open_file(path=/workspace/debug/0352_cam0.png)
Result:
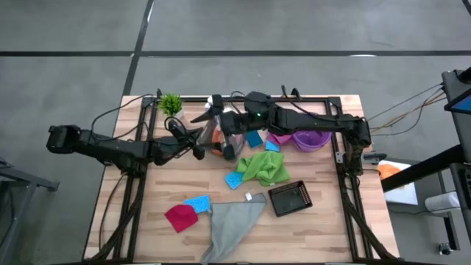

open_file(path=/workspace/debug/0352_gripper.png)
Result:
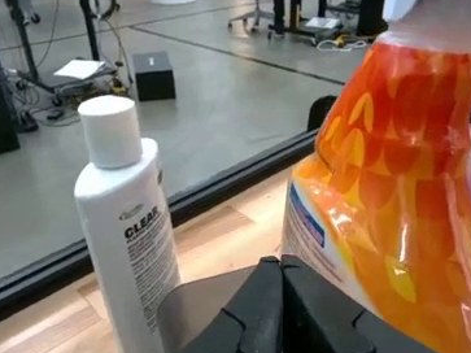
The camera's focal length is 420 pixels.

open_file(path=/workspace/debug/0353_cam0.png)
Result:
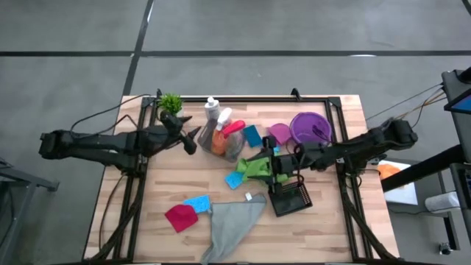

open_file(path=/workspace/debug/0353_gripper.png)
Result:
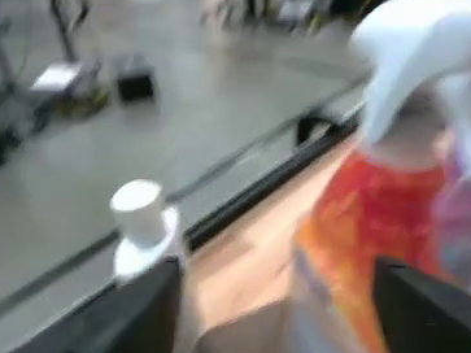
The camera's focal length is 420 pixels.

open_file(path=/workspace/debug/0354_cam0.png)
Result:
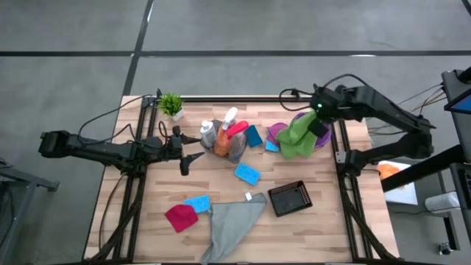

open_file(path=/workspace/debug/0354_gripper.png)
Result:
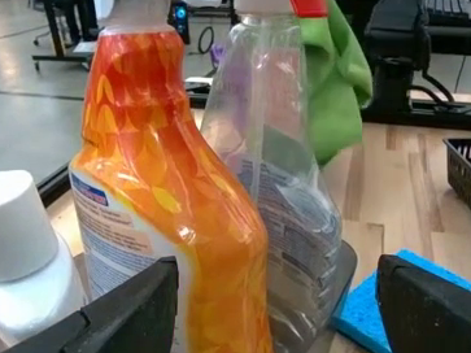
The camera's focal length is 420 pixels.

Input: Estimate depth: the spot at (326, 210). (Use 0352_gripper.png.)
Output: 168 mm
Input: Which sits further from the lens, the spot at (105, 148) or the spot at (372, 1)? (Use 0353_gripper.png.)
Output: the spot at (372, 1)
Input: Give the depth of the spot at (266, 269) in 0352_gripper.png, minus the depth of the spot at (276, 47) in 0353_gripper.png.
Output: -3759 mm
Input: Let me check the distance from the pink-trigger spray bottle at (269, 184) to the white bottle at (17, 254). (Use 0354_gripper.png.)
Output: 127 mm
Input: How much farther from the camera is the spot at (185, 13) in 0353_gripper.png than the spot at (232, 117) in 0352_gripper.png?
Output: 2333 mm
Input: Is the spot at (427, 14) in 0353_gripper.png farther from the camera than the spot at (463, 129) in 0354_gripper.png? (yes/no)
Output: no
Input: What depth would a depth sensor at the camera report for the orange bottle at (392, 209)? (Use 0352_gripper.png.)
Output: 154 mm
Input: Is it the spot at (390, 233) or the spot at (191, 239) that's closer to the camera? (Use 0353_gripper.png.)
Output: the spot at (390, 233)
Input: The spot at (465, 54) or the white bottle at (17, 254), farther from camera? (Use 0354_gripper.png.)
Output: the spot at (465, 54)
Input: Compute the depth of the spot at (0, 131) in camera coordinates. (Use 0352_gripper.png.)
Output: 2389 mm
